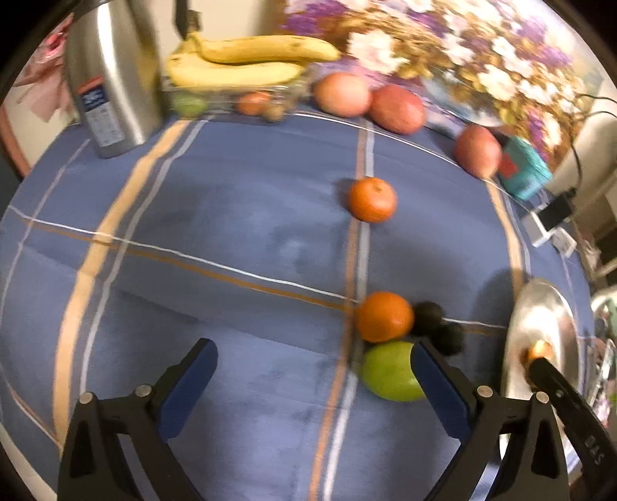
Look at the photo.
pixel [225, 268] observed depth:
0.161 metres.
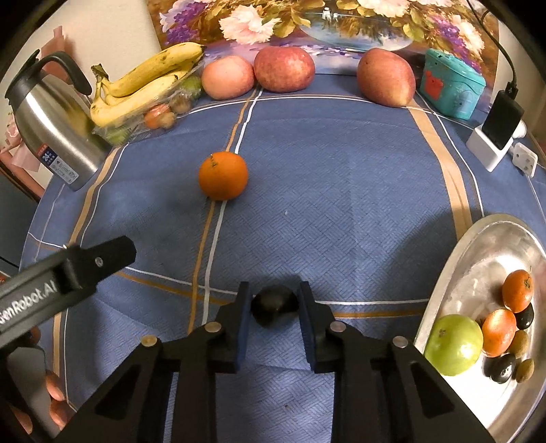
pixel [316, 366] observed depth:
0.065 metres.
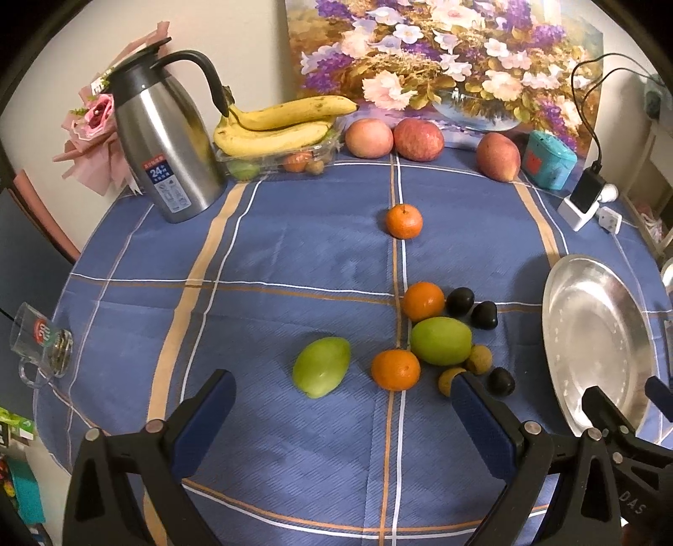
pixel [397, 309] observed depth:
0.230 metres.
